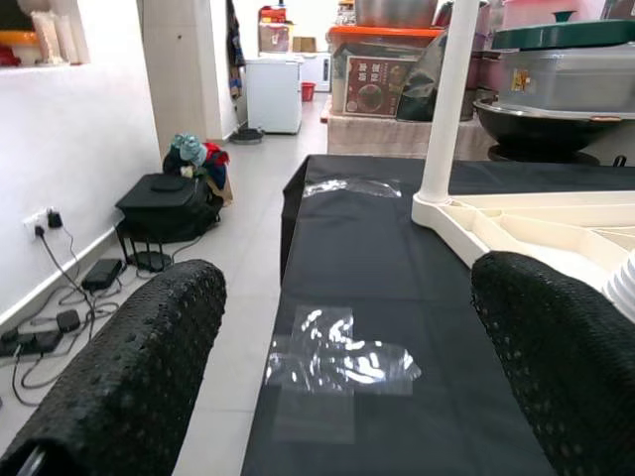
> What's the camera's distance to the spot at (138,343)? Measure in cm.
The camera is 6.4 cm from the spot at (138,343).
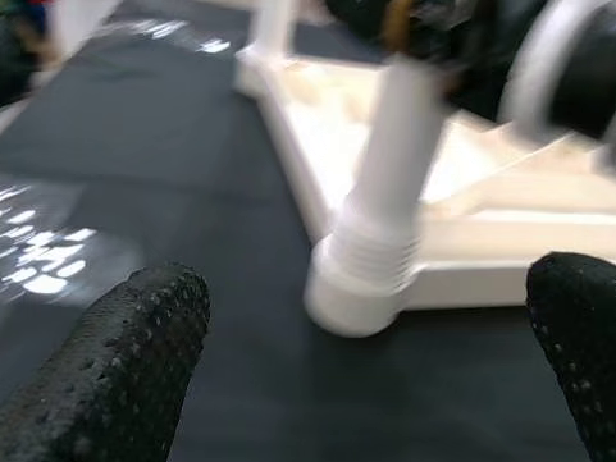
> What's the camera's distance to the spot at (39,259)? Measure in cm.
The camera is 26.3 cm from the spot at (39,259).
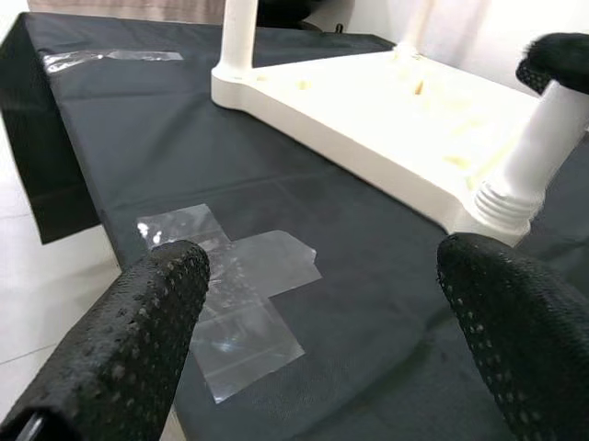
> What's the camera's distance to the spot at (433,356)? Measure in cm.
The camera is 21.2 cm from the spot at (433,356).
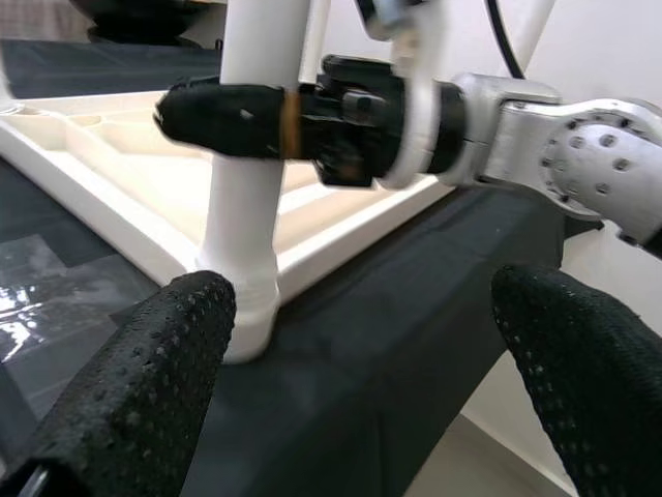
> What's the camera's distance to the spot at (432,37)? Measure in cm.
The camera is 19.5 cm from the spot at (432,37).
